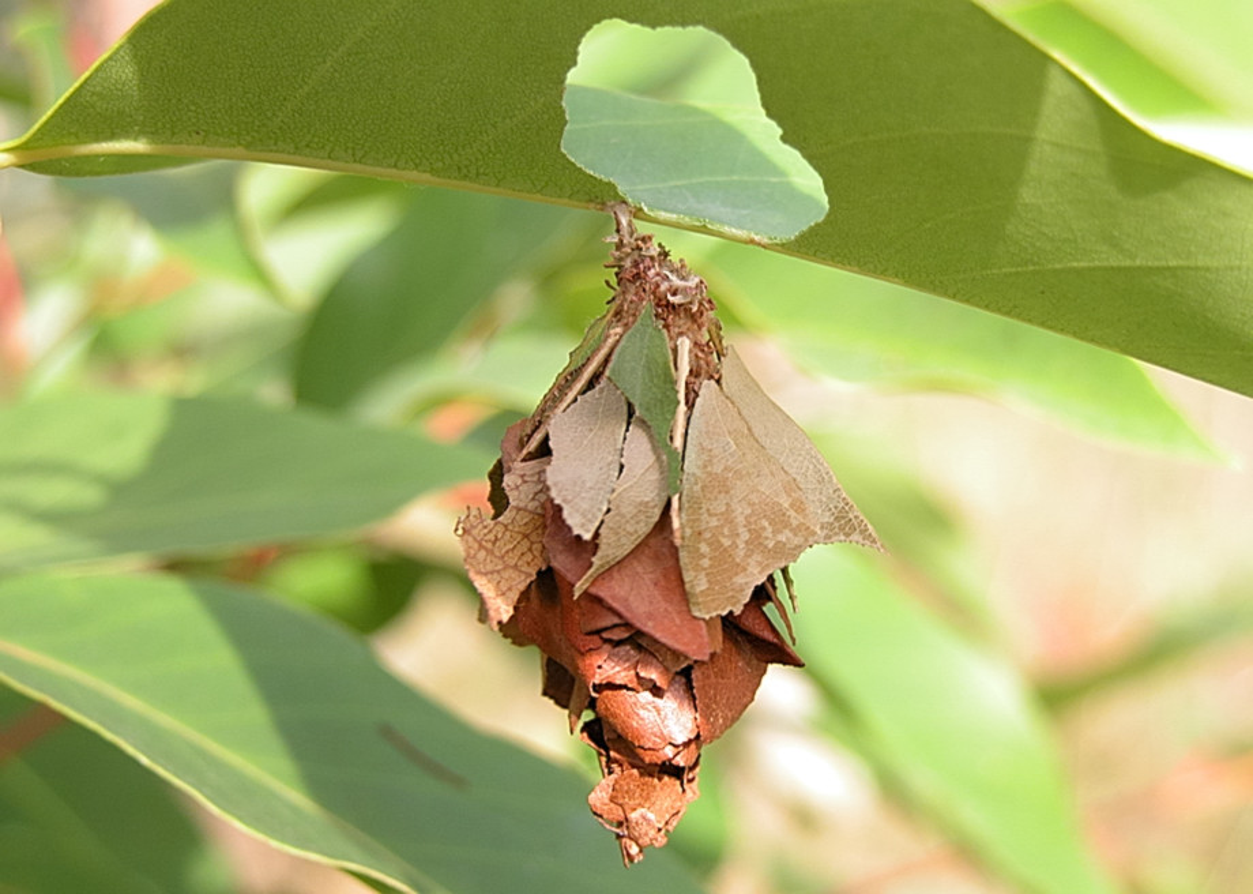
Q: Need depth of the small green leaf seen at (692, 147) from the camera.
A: It's about 13.8 centimeters away.
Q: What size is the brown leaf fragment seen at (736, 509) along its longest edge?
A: It's about 1.5 centimeters long.
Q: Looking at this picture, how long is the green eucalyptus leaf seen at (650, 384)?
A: Roughly 1.2 centimeters.
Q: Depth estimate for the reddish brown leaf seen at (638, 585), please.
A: Somewhere near 13.0 centimeters.
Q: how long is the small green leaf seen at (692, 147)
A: around 2.0 centimeters
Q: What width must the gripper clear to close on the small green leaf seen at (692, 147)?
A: It's about 1.2 centimeters across.
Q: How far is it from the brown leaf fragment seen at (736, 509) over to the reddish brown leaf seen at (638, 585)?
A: Looks like 0.8 centimeters.
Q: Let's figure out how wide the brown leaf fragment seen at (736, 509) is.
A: 0.8 centimeters or so.
